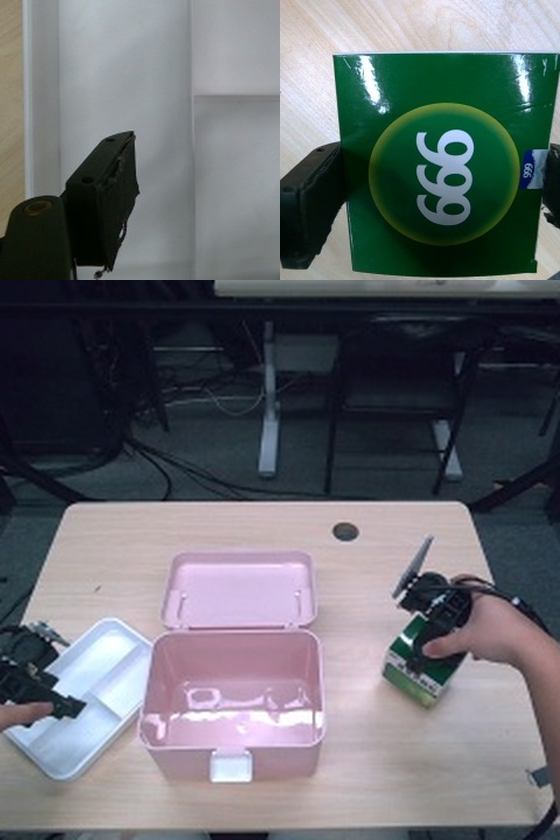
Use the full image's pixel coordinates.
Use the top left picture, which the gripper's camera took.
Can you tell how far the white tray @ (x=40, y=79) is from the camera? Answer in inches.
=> Approximately 5.9 inches.
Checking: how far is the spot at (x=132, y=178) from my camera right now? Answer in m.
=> It's about 0.100 meters away.
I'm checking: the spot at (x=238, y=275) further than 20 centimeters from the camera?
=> no
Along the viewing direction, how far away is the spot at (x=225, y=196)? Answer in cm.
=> About 15.7 centimeters from the camera.
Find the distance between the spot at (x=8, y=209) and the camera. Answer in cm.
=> It's 17.5 centimeters away.
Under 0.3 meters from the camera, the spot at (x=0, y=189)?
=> yes
